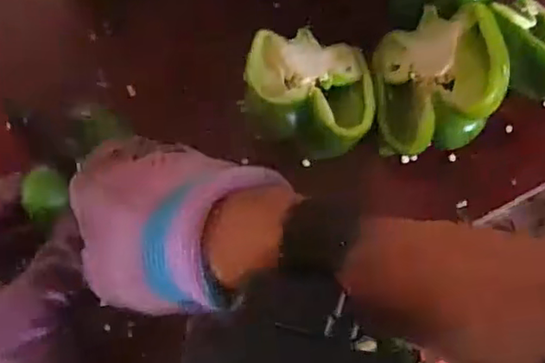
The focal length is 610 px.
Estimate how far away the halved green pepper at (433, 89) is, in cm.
37.2
